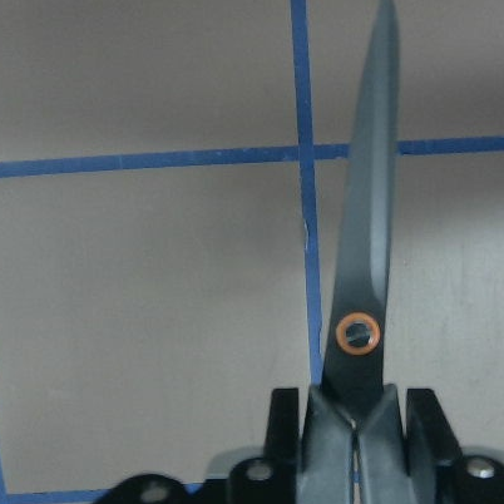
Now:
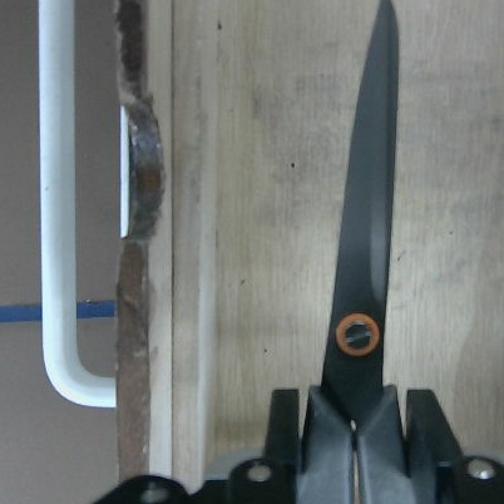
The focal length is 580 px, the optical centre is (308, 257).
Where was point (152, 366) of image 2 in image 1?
out of view
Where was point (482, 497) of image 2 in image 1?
on the gripper
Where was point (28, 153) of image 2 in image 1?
out of view
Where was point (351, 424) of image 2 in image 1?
moved
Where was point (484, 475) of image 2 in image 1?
on the gripper
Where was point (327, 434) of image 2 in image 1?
moved
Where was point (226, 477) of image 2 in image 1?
on the gripper
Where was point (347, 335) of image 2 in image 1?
moved
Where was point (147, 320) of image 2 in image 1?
out of view
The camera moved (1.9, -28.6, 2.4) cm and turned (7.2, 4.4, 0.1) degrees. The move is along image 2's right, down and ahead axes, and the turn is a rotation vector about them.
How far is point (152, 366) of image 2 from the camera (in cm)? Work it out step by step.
Match in image 1: out of view, so can't triangulate
Depth ≈ 17.4 cm
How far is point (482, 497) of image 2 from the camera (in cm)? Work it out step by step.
Match in image 1: it moves with the camera, so can't triangulate
Depth ≈ 10.5 cm
